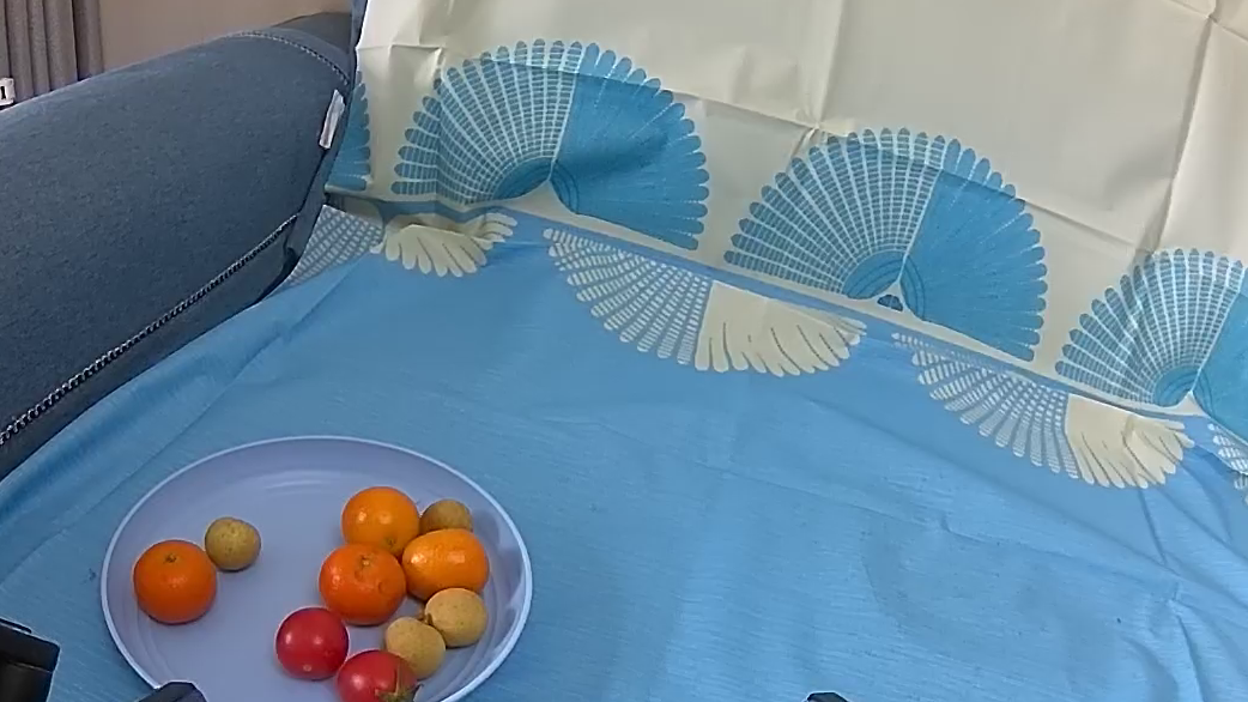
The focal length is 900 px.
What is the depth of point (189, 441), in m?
0.483
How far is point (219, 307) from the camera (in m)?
0.594
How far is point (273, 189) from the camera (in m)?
0.628
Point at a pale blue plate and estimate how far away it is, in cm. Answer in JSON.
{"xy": [155, 641], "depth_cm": 36.2}
